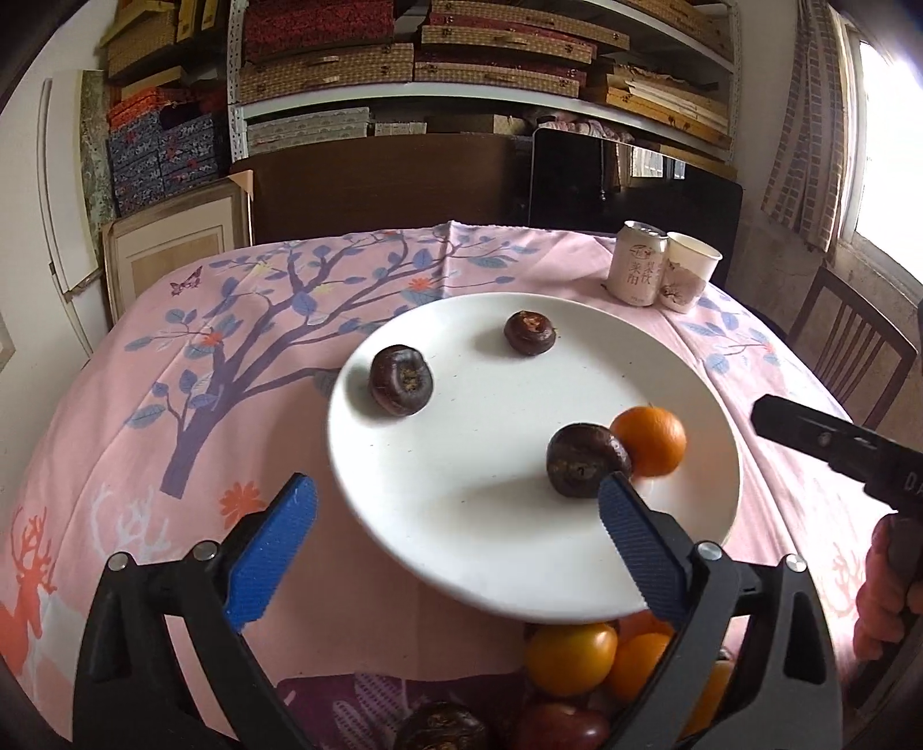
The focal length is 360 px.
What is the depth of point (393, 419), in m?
0.21
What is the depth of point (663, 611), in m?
0.06
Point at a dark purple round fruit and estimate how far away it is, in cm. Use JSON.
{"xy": [530, 334], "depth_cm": 26.3}
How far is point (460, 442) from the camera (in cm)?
20.8
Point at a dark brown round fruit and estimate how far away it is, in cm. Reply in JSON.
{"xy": [584, 454], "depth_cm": 16.6}
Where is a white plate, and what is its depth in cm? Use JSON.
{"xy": [447, 485], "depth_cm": 18.5}
